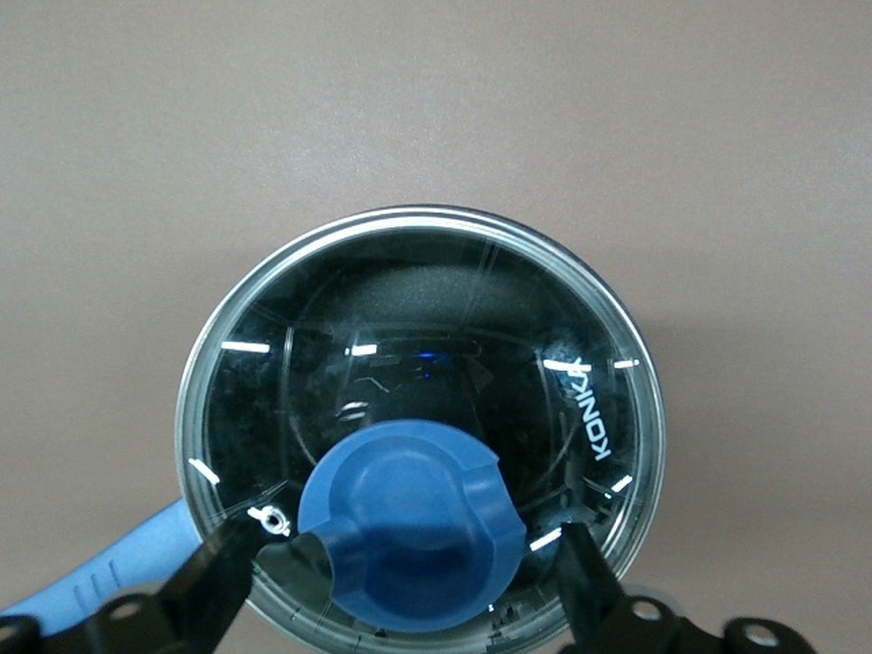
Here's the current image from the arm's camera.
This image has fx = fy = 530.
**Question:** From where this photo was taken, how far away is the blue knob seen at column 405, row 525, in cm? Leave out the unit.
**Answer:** 14.2

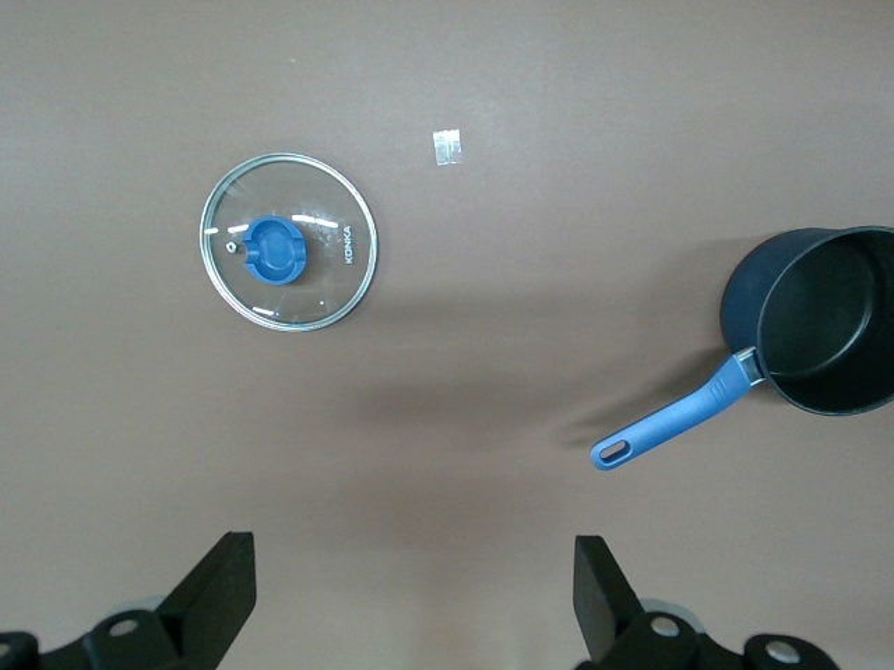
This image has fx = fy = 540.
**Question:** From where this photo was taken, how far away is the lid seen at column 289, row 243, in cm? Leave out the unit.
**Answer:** 48.3

